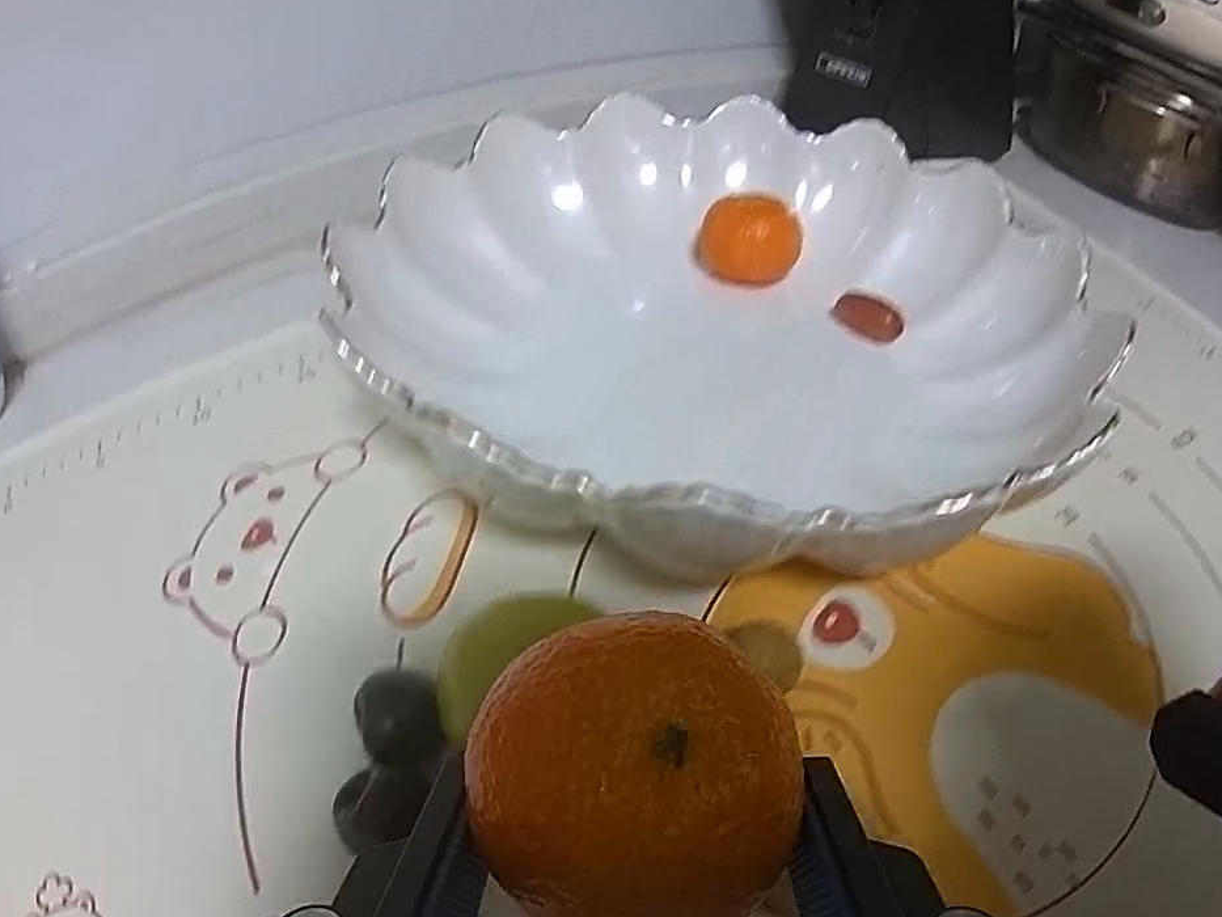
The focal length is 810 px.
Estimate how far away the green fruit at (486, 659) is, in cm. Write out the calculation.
Actual span ~ 3.7 cm
Edges: (439, 703), (555, 595)
Span in pixels = sqrt((555 - 439)**2 + (703 - 595)**2) = 158 px
Depth = focal length * actual span / span in pixels = 810 * 3.7 / 158 = 19.0 cm
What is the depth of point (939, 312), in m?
0.320
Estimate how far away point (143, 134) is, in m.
0.308
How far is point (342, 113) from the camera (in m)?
0.366
